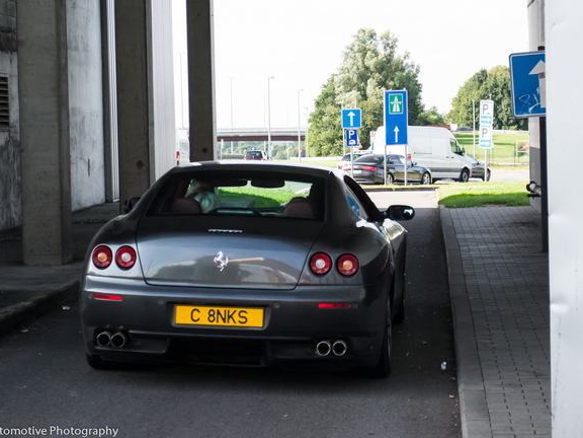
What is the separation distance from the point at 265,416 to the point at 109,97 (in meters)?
19.7

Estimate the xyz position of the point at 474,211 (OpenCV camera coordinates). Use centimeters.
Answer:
(394, -16, 1750)

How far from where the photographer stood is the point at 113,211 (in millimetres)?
19130

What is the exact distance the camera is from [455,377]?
510cm

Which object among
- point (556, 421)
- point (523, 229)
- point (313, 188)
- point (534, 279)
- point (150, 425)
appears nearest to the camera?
point (556, 421)

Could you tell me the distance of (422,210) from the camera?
1982 centimetres

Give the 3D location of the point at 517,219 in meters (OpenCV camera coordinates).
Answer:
(4.28, 0.01, 15.36)

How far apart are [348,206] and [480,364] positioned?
130 cm

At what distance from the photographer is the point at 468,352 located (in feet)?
17.8

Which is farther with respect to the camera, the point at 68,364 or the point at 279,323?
the point at 68,364

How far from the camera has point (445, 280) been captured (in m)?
9.29

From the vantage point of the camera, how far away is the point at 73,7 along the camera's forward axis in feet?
66.1

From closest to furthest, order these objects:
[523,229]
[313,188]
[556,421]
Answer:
[556,421], [313,188], [523,229]

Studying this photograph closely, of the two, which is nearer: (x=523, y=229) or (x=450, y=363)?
(x=450, y=363)

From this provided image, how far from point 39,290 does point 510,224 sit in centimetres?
924

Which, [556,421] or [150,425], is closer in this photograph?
[556,421]

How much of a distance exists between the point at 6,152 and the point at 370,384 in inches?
462

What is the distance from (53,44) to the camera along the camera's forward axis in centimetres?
978

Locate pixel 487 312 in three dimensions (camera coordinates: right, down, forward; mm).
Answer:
(1649, 788, 6834)

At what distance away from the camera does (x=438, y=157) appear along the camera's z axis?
37.1m

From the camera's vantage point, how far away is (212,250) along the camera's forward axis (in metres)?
4.47

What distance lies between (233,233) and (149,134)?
8374 mm

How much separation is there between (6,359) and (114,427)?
1.84 m
